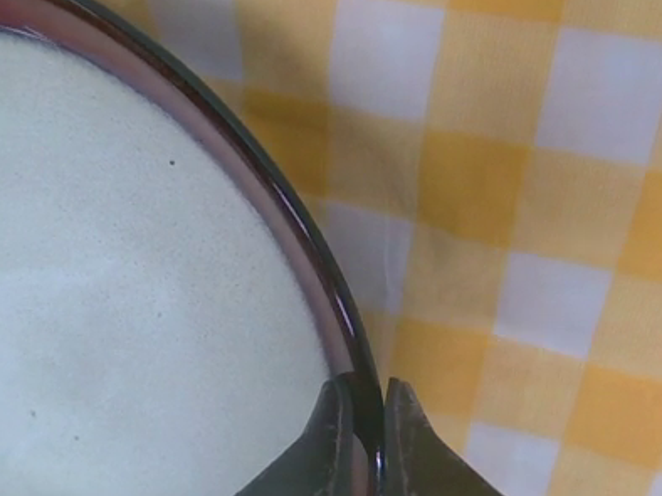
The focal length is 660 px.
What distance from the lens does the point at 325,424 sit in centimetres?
10.8

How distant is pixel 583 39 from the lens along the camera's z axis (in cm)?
14.1

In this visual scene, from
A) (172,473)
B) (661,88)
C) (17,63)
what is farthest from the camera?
(172,473)

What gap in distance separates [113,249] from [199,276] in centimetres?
2.5

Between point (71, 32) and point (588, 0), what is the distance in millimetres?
110

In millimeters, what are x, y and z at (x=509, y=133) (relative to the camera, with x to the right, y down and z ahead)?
(42, -26, 152)

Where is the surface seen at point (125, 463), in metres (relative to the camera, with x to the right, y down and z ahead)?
(-0.059, 0.062, 0.187)

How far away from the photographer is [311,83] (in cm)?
16.4

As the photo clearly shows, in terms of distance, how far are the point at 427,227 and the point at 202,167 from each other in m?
0.06

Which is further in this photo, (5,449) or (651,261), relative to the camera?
(5,449)

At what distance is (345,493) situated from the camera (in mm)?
81

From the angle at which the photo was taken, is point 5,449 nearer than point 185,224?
No

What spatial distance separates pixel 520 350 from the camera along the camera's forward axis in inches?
6.50

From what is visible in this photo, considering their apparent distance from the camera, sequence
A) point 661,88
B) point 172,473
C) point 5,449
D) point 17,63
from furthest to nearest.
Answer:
point 5,449 → point 172,473 → point 17,63 → point 661,88

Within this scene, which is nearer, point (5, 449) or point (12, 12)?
point (12, 12)

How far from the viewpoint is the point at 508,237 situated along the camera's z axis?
6.22 inches

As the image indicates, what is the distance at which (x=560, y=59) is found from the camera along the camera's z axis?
0.14 m

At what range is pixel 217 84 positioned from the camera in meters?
0.17

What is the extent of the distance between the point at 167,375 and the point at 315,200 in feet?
0.20

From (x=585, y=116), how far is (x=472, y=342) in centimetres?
6.2

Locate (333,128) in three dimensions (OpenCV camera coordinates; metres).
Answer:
(0.001, -0.029, 0.165)

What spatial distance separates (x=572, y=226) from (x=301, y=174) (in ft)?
0.23

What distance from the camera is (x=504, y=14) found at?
14.5cm
